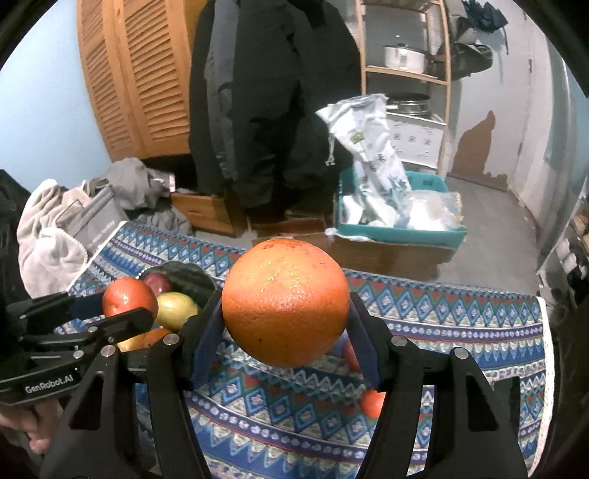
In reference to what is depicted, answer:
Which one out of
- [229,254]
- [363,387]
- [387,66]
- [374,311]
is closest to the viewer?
[363,387]

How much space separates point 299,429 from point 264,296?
25.8cm

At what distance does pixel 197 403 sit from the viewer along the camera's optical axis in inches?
9.71

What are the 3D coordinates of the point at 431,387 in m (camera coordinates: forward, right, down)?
(0.230, 0.217, 0.220)

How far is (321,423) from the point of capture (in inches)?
8.76

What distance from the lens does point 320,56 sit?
0.45 metres

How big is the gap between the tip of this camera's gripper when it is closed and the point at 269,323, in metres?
0.04

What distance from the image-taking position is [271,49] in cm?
41.2

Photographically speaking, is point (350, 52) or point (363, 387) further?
point (350, 52)

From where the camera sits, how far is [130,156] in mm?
873

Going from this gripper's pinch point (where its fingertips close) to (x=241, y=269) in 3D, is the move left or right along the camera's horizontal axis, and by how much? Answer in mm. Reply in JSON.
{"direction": "left", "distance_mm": 21}

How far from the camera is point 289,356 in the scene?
87mm

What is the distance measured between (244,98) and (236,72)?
8.3 centimetres

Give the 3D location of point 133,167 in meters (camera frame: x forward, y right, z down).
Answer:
(0.756, -0.626, -0.293)

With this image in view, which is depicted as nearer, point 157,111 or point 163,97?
point 163,97

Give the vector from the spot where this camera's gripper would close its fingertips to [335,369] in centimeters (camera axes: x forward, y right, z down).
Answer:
(14.8, 7.0, 14.9)

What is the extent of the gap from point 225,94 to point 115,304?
0.57 metres

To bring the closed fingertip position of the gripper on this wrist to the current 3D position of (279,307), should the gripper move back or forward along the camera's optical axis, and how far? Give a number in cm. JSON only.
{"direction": "back", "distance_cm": 4.2}

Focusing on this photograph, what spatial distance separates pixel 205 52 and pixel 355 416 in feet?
2.83

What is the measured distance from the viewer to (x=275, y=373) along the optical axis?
271 millimetres

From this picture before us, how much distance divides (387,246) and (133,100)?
3.458ft

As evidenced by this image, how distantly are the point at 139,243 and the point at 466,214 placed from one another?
1.53 m

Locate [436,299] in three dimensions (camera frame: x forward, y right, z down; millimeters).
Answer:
(311, 254, 102)

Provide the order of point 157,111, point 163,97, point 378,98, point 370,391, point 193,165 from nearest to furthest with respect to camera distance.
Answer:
point 370,391 < point 378,98 < point 163,97 < point 157,111 < point 193,165

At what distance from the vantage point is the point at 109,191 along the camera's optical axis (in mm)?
538

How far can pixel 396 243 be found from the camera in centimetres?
50.2
